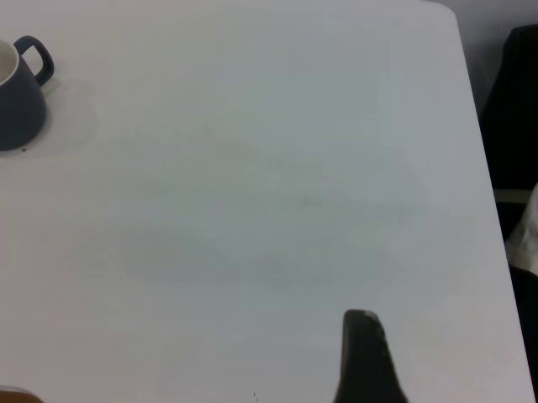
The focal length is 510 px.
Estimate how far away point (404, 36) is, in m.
0.677
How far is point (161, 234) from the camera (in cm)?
50.9
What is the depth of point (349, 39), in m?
0.667
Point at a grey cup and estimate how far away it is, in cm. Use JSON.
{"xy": [17, 105], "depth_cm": 50.3}
